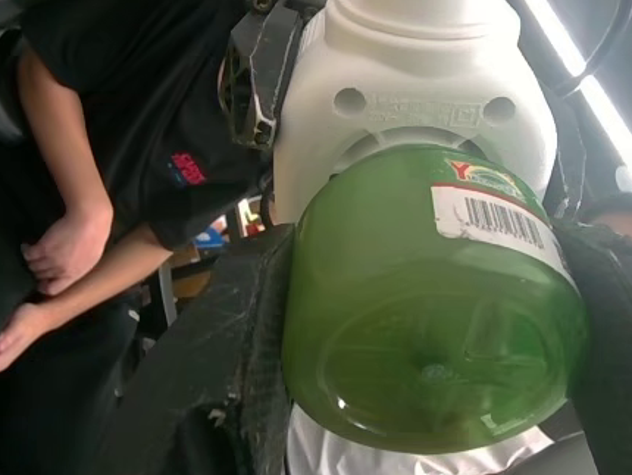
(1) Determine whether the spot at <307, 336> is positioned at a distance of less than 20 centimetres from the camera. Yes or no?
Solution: Yes
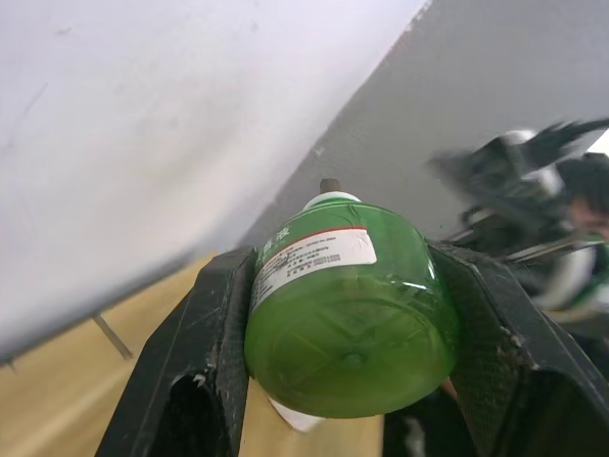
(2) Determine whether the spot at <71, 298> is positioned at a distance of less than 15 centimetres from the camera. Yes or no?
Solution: No
